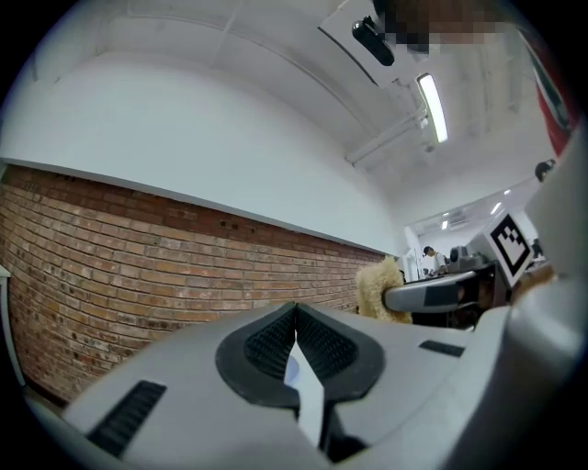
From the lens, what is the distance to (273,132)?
3.626 ft

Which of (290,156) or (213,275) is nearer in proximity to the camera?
(213,275)

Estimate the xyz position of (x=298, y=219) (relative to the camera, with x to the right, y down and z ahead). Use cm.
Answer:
(3.6, -11.1, 99.7)

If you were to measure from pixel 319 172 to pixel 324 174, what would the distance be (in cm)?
8.4

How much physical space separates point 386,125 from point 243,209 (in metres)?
2.715

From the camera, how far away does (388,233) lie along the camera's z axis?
2346mm

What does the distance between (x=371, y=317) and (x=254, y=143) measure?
119.5cm

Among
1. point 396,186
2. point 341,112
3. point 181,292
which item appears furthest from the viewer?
point 396,186

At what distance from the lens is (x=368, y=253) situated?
1.902 m

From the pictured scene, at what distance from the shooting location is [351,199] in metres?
1.659

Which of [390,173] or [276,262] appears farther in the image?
[390,173]

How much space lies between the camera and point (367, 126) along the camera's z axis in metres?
1.763

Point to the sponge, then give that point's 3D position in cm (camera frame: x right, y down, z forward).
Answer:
(380, 288), at (9.4, 5.8, 13.0)

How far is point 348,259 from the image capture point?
5.001ft

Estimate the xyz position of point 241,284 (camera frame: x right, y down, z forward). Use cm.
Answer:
(-30.8, 29.2, 77.3)

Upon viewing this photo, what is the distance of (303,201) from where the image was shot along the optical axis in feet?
3.580

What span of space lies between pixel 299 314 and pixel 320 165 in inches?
62.67

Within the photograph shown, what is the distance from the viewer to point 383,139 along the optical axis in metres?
1.687
